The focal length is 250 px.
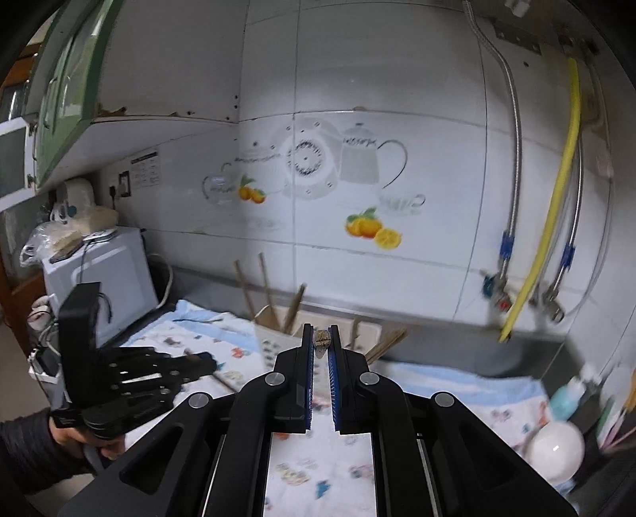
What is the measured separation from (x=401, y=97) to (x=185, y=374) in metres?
0.47

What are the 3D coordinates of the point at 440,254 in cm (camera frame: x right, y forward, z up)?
(21.2, 38.4, 2.8)

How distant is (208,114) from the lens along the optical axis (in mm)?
330

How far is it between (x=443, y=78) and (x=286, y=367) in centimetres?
44.2

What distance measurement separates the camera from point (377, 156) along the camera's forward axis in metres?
0.36

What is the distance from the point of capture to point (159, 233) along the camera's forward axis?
610 millimetres

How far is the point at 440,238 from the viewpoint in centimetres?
37.3

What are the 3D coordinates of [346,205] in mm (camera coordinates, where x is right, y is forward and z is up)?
(51, 409, 111)

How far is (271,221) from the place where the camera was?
47.0 cm

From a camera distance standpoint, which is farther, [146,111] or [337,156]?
[337,156]

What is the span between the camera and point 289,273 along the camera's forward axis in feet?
1.65

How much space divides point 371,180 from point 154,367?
0.40m

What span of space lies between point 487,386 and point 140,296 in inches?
34.60

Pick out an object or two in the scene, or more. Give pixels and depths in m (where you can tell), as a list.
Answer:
- white bowl (557, 449)
- cloth (191, 334): 0.533 m
- utensil holder (274, 338): 0.362 m
- long chopstick (322, 339): 0.116 m

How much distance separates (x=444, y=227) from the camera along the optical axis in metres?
0.36

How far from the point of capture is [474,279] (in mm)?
376

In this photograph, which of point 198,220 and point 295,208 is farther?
point 198,220

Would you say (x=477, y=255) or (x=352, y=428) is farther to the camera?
(x=477, y=255)
